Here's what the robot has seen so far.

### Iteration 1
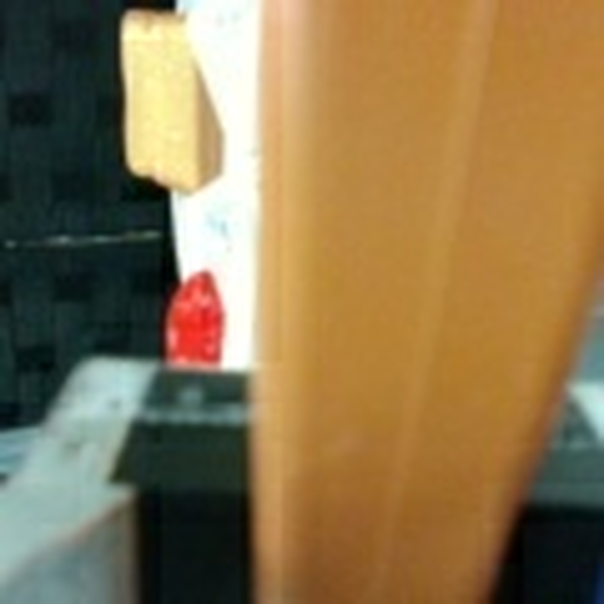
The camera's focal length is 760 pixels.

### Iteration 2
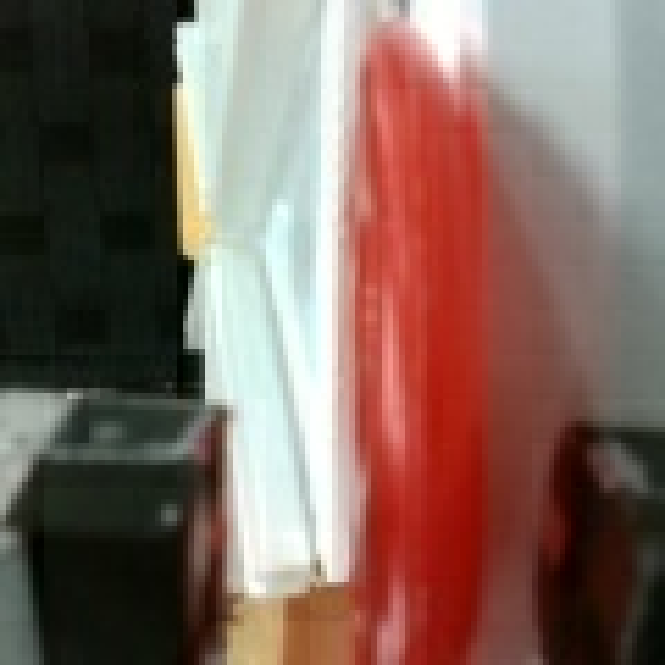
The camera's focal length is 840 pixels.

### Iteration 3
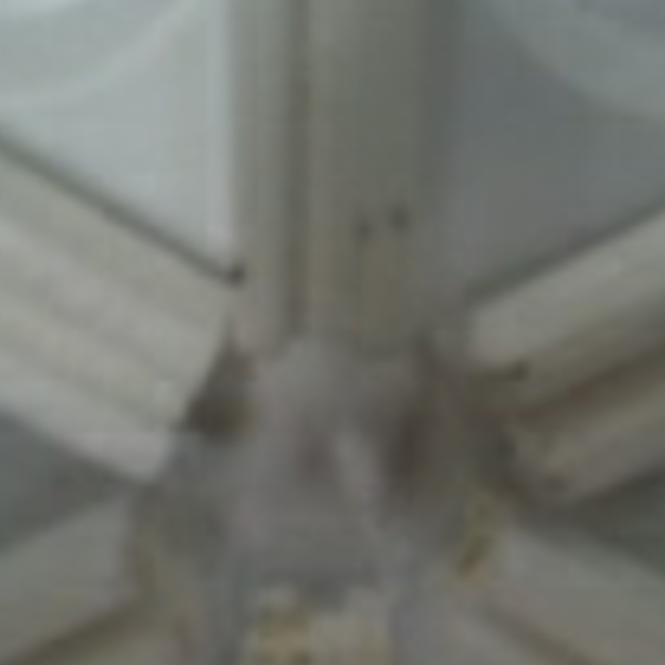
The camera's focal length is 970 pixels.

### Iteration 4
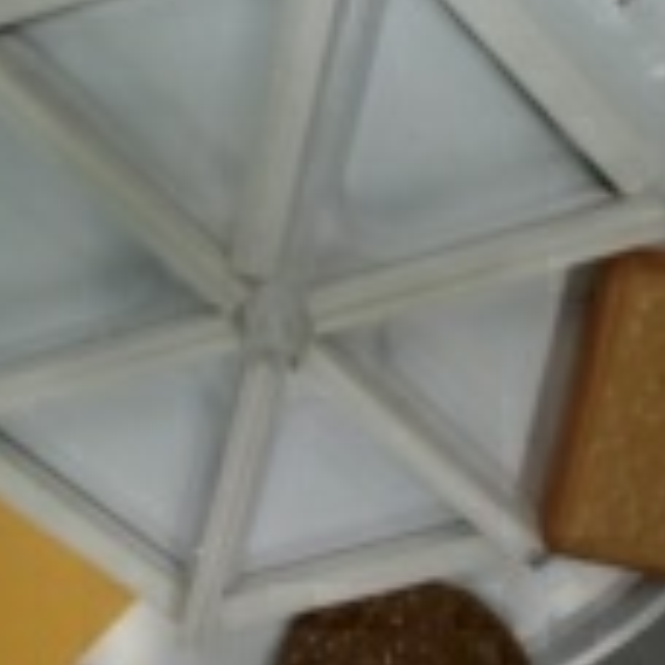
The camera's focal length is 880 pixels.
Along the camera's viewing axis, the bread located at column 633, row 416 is eight inches out.
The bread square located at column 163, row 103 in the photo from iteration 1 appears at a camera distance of fifteen inches.
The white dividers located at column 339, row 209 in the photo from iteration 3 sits two inches from the camera.
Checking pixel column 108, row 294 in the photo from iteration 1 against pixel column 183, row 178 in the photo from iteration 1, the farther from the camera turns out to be pixel column 108, row 294 in the photo from iteration 1.
